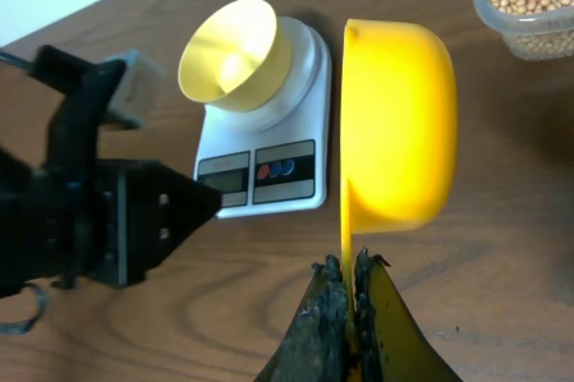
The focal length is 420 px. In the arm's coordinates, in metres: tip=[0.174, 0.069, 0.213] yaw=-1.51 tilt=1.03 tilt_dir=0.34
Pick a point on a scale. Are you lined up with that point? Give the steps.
Scale: at (261, 160)
Spot straight below the gripper: (481, 362)
Error right in the picture: about -0.173 m
Error up in the picture: about 0.179 m
Picture right, in the arm's axes = (cos(yaw), sin(yaw)) = (cos(-1.51), sin(-1.51)) = (0.061, -0.998)
Picture up, in the arm's axes = (-sin(yaw), cos(yaw)) = (0.998, 0.061)
Move = error right * picture right + error up * picture up = -0.173 * (0.061, -0.998) + 0.179 * (0.998, 0.061) = (0.168, 0.184) m
Goal = tip + move = (0.174, 0.069) + (0.168, 0.184) = (0.342, 0.253) m
Length of the move = sqrt(0.168^2 + 0.184^2) = 0.249 m
Lined up (within 0.02 m)? 0.249 >= 0.02, so no
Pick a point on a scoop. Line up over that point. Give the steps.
Scoop: at (398, 105)
Spot straight below the gripper: (481, 362)
Error right in the picture: about 0.022 m, ignoring height (the point only appears left of the landing spot because of the viewpoint)
Error up in the picture: about 0.042 m
Picture right, in the arm's axes = (cos(yaw), sin(yaw)) = (cos(-1.51), sin(-1.51)) = (0.061, -0.998)
Picture up, in the arm's axes = (-sin(yaw), cos(yaw)) = (0.998, 0.061)
Move = error right * picture right + error up * picture up = 0.022 * (0.061, -0.998) + 0.042 * (0.998, 0.061) = (0.043, -0.019) m
Goal = tip + move = (0.174, 0.069) + (0.043, -0.019) = (0.217, 0.050) m
Length of the move = sqrt(0.043^2 + (-0.019)^2) = 0.047 m
Lined up to begin with (within 0.02 m)? 0.047 >= 0.02, so no
